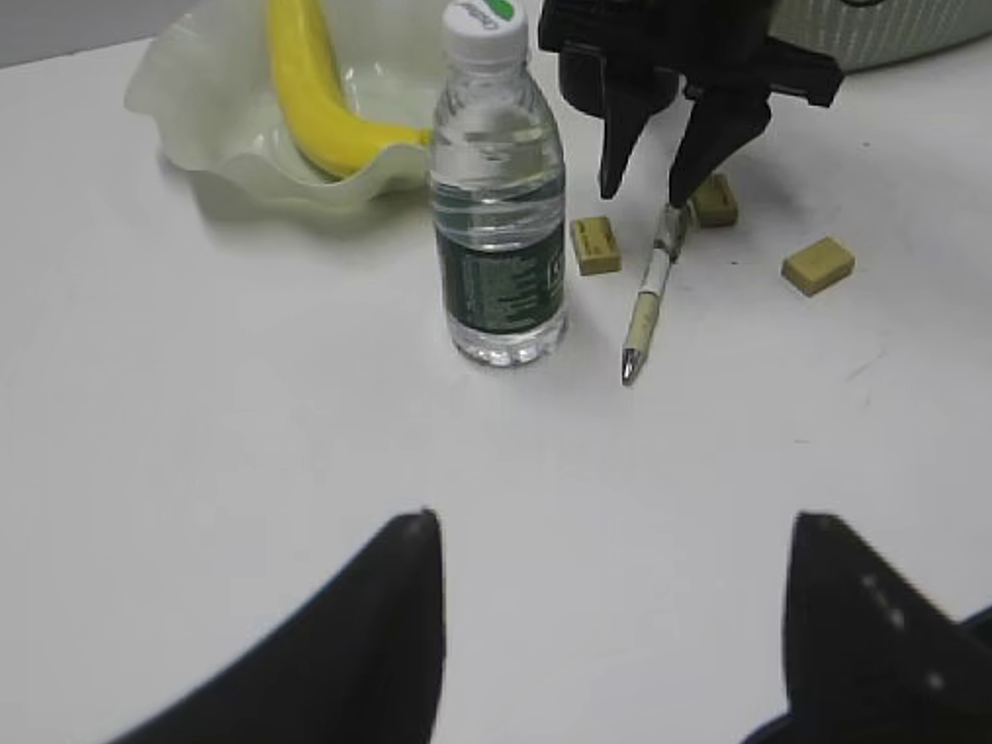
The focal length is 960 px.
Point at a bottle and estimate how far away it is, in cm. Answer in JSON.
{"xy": [497, 161], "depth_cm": 36.8}
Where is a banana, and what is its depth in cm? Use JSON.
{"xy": [341, 141], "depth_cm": 52.2}
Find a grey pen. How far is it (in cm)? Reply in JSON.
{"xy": [672, 230], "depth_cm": 51.7}
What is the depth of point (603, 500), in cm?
40.8
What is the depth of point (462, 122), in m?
0.360
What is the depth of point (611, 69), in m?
0.440
